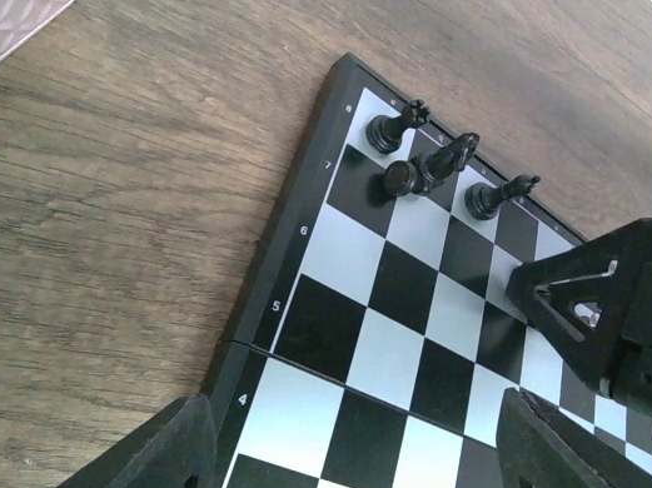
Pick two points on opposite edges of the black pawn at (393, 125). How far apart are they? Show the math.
Real size ≈ 3.0 cm
Opposite edges: (372, 146), (422, 100)
Apparent size = √((422 - 372)² + (146 - 100)²) = 68 px
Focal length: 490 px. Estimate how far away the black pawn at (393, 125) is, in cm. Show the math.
Depth = focal length · real size / apparent size = 490 · 3.0 / 68 = 21.6 cm
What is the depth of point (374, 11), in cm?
26.8
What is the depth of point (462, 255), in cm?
23.5
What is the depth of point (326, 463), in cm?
17.1
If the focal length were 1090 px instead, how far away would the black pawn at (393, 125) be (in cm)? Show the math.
Depth = focal length · real size / apparent size = 1090 · 3.0 / 68 = 48.1 cm
